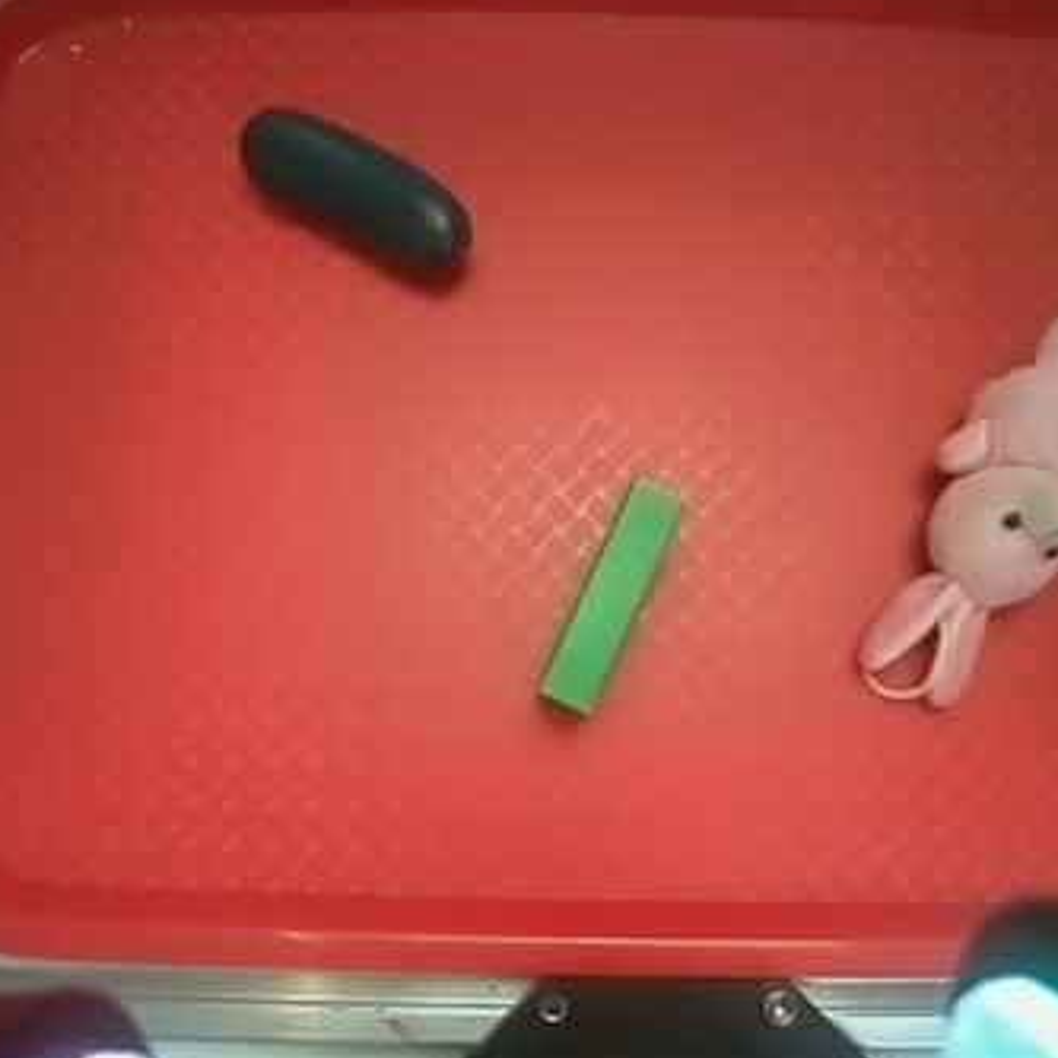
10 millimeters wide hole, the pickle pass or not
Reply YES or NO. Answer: NO
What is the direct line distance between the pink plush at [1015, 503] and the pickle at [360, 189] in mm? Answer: Looks like 198 millimeters.
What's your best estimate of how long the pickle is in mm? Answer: Approximately 72 millimeters.
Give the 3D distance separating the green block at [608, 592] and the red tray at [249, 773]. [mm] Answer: Best guess: 112 millimeters.
